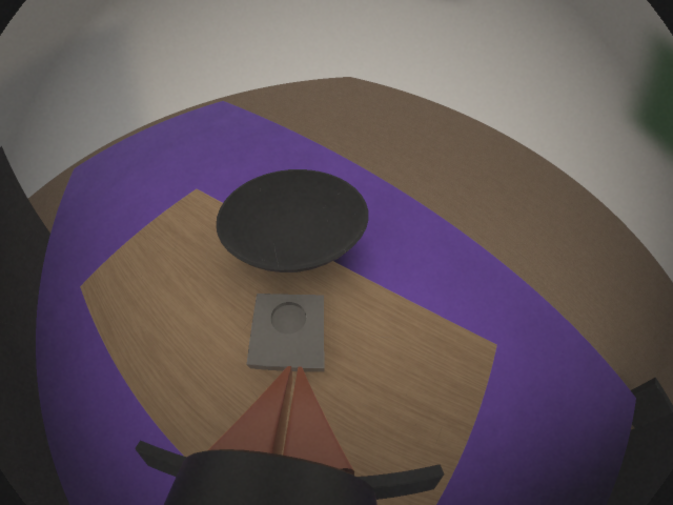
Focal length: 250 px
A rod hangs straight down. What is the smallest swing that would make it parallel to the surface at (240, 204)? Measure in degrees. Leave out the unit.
35
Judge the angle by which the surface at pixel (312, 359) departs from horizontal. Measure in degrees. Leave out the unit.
0
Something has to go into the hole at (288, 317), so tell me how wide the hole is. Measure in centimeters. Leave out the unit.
2.8
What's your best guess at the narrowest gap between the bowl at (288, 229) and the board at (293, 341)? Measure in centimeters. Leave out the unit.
1.8
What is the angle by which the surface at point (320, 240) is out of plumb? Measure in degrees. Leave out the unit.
89
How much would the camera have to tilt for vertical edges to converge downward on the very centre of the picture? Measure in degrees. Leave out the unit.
41
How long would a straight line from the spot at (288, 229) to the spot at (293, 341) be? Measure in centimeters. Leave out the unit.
12.6
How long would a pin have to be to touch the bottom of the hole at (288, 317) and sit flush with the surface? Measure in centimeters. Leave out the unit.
0.5
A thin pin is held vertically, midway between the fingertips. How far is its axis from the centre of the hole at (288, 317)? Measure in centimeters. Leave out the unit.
5.1
